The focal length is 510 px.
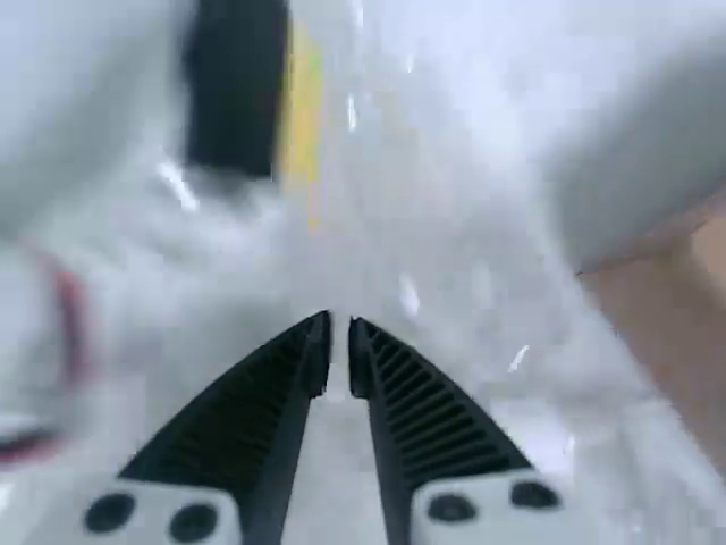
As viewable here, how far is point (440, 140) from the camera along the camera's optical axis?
0.539 feet

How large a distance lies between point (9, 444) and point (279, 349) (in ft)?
0.339

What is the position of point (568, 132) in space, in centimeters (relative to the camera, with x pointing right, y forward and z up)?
(6.1, 16.2, 4.4)

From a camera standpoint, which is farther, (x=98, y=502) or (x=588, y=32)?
(x=588, y=32)

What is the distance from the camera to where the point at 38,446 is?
0.155 metres

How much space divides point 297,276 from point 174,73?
7.9 cm

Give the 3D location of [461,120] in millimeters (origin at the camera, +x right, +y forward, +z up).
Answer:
(28, 165, 49)

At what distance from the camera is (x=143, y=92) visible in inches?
6.69

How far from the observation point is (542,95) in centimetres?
16.3

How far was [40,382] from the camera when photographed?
15.8 cm

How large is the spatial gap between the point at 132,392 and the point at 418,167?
0.112m

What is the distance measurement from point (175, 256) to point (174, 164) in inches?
1.19

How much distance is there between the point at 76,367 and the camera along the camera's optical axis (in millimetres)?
158

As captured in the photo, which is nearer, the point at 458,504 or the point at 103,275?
the point at 458,504

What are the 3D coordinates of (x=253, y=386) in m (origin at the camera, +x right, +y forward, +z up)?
(-0.025, 0.105, -0.023)

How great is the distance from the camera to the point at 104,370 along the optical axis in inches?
6.22

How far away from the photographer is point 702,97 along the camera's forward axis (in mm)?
159

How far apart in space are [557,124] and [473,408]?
103 millimetres

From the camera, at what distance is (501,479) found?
81 millimetres

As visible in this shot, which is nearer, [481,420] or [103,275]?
[481,420]
